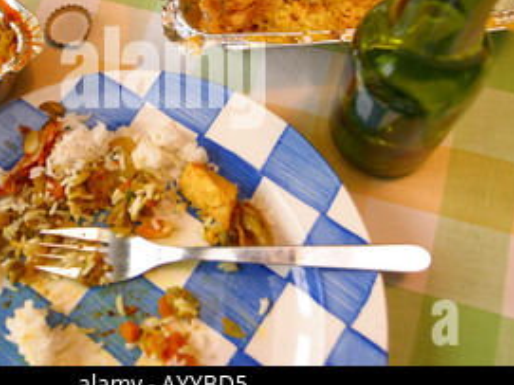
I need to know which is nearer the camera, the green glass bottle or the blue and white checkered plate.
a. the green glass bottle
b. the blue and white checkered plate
a.
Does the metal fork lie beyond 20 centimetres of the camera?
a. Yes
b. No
a.
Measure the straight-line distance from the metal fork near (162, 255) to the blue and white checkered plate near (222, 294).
3.5 centimetres
